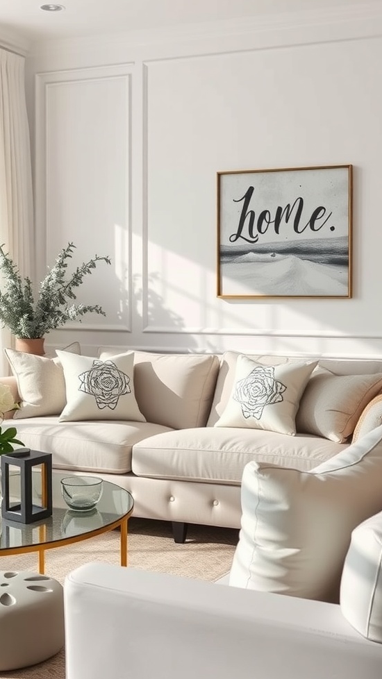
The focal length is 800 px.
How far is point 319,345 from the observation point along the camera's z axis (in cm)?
459

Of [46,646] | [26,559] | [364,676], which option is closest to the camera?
[364,676]

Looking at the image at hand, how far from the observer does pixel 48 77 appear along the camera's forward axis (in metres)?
5.26

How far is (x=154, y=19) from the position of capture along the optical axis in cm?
472

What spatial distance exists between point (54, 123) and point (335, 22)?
192cm

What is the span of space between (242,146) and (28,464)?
9.14 ft

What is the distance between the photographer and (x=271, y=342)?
471 centimetres

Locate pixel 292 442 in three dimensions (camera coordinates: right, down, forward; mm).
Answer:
(462, 468, 3618)

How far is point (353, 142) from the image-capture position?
4.48 m

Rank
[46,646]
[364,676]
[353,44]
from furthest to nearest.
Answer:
[353,44] > [46,646] > [364,676]

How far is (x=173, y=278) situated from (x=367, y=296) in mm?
1207

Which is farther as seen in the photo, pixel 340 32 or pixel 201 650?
pixel 340 32

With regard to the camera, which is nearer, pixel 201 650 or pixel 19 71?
pixel 201 650

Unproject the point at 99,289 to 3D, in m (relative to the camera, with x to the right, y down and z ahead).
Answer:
(-0.59, -0.32, 5.15)

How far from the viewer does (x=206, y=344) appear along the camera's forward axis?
488 centimetres

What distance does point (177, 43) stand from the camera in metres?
4.87

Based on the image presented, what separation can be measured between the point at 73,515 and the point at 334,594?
1.31 metres

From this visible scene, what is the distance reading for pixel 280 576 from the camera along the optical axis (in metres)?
1.52

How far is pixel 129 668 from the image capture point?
152 cm

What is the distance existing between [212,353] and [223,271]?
0.50 meters

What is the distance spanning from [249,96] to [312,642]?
12.8ft

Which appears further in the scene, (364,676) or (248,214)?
(248,214)

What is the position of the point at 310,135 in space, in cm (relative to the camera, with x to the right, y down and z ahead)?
(69, -117, 457)
